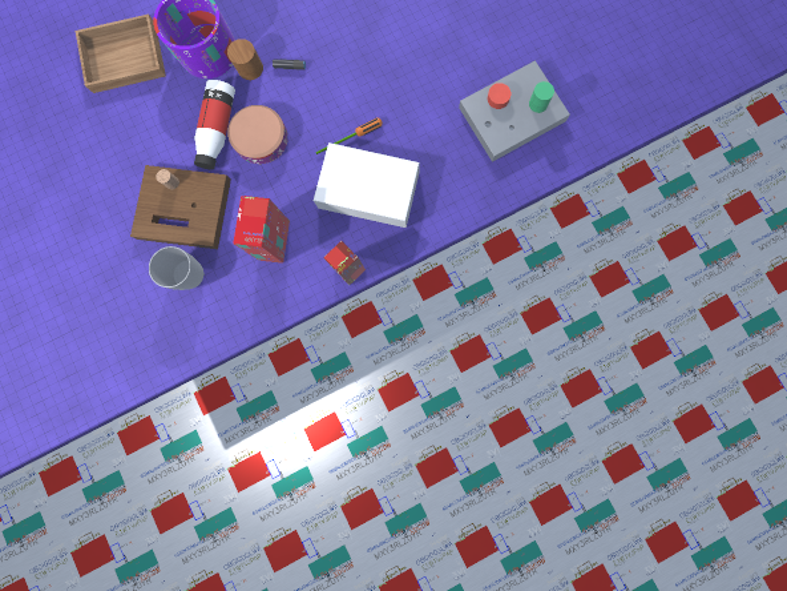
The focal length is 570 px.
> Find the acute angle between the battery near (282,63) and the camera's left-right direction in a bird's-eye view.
Approx. 3°
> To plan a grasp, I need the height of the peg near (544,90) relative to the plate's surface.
Approx. 1.7 inches
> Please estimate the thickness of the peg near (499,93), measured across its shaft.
Approx. 1.3 inches
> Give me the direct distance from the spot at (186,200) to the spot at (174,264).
Approx. 3.8 inches
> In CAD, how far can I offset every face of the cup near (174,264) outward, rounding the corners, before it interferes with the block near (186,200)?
Approx. 0.7 inches
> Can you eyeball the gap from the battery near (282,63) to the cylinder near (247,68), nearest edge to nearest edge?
Approx. 0.7 inches
